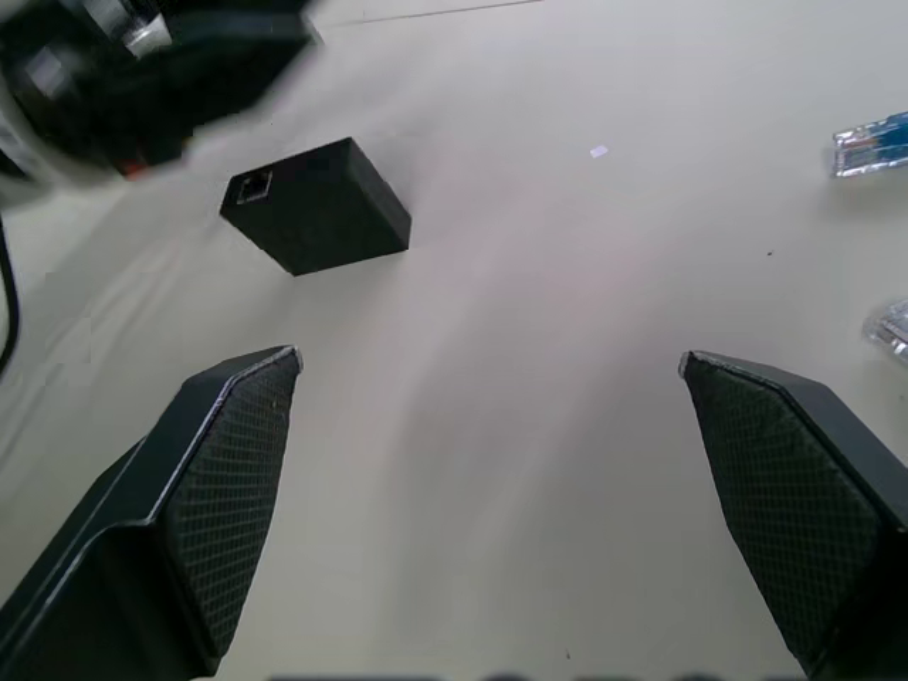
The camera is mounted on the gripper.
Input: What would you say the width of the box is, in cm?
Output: roughly 5.8 centimeters
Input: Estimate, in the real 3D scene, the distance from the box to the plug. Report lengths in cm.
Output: I'd say 16.4 centimeters.
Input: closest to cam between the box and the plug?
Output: Going with the plug.
